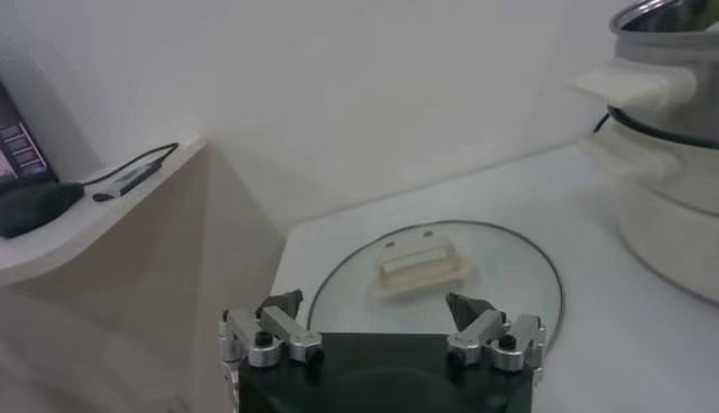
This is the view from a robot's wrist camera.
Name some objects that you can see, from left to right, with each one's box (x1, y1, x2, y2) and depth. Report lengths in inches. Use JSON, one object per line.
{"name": "black computer mouse", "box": [0, 182, 84, 238], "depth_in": 15.2}
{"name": "white electric cooker", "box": [272, 146, 719, 413], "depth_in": 11.8}
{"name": "glass pot lid", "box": [308, 221, 564, 342], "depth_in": 15.7}
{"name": "metal steamer pot", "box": [571, 0, 719, 302], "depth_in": 9.4}

